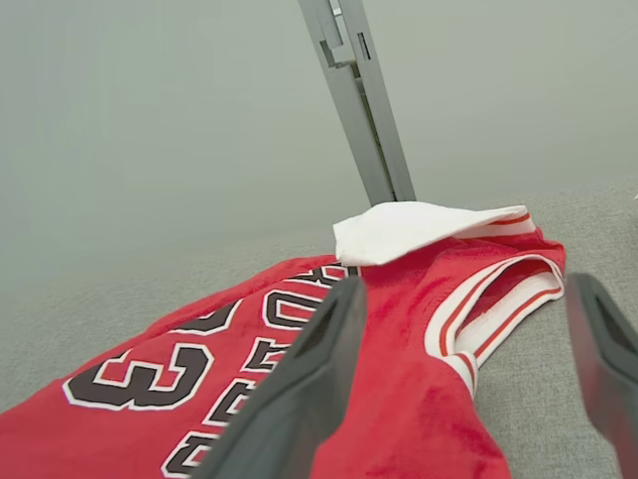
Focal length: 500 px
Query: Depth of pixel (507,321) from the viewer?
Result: about 27.3 cm
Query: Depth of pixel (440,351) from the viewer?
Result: about 24.7 cm
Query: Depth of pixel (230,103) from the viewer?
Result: about 79.0 cm
